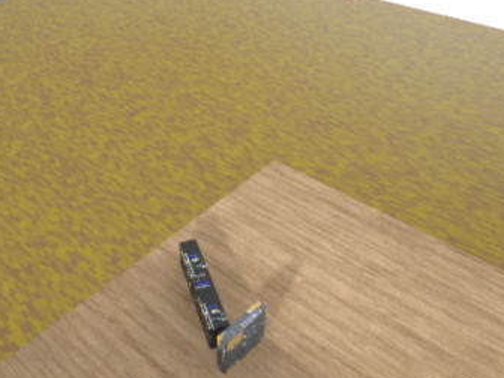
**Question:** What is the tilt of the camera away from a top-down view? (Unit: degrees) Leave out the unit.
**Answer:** 51

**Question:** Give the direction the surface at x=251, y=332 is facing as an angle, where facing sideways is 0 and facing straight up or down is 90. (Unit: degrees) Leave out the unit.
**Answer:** 2

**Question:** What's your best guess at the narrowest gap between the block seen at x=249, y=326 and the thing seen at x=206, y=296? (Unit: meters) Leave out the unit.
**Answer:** 0.016

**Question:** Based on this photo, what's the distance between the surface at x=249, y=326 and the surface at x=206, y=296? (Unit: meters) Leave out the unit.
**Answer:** 0.116

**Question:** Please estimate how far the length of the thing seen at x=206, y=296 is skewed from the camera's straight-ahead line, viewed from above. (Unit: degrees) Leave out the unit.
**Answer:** 24

